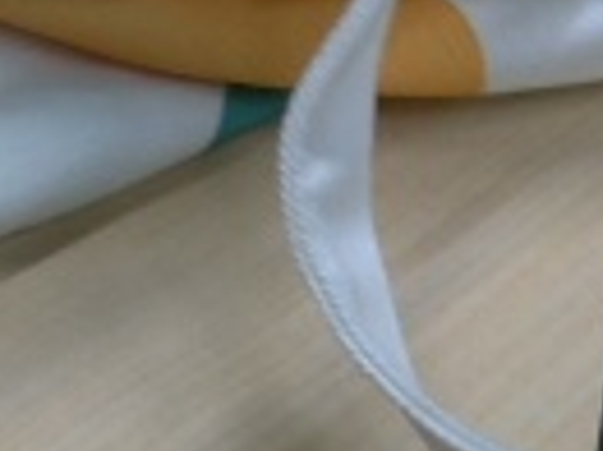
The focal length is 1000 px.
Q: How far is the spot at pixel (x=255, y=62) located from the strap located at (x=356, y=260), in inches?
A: 2.2
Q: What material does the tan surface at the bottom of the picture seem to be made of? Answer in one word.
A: Wood
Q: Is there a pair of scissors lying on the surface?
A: No, there isn't.
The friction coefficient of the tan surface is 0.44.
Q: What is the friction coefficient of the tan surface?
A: 0.44
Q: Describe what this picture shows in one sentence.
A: A blurry close-up shows a pale strap with a ridged edge curving down over a light wood-look surface, with white, orange and green material behind it.
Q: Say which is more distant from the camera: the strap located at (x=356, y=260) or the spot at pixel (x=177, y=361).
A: spot at pixel (x=177, y=361)
